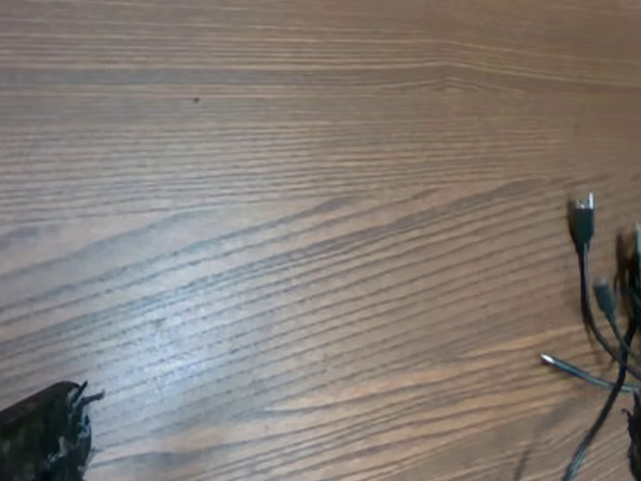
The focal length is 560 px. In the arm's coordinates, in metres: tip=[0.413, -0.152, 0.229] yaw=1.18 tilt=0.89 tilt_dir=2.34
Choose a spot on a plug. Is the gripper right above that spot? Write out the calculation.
Plug: pixel (583, 209)
Going straight down, the gripper lands at: (168, 413)
Offset right in the picture ~ 0.315 m
Offset up in the picture ~ 0.167 m
Picture right, in the arm's axes = (cos(yaw), sin(yaw)) = (cos(1.18), sin(1.18)) = (0.381, 0.925)
Picture up, in the arm's axes = (-sin(yaw), cos(yaw)) = (-0.925, 0.381)
Move = offset right * picture right + offset up * picture up = 0.315 * (0.381, 0.925) + 0.167 * (-0.925, 0.381) = (-0.034, 0.355) m
New position = tip + move = (0.413, -0.152) + (-0.034, 0.355) = (0.379, 0.203) m
Length of the move = sqrt((-0.034)**2 + 0.355**2) = 0.357 m
Lined up (within 0.02 m)? 0.357 >= 0.02, so no
